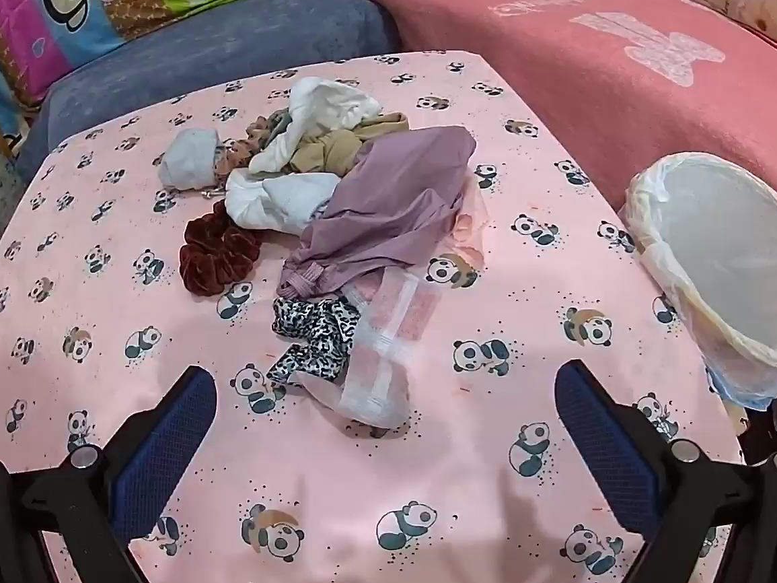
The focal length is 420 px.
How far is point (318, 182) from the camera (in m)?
0.263
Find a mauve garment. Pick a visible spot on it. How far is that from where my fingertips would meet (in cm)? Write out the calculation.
Where the fingertips would meet: at (385, 355), depth ≈ 13.1 cm
Mauve garment: at (397, 202), depth ≈ 24.3 cm
Forward = object depth - fingertip depth = 24.3 - 13.1 = 11.2 cm
Right of the fingertips ≈ 0.7 cm
Down from the fingertips ≈ -6.1 cm
Distance = √(forward² + right² + down²) = √(11.2² + 0.7² + (-6.1)²) = 12.8 cm
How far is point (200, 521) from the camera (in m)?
0.178
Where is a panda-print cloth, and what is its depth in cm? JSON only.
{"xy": [438, 524], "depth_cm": 17.7}
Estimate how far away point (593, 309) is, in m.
0.253
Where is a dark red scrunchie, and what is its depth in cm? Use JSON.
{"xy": [217, 254], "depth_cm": 28.1}
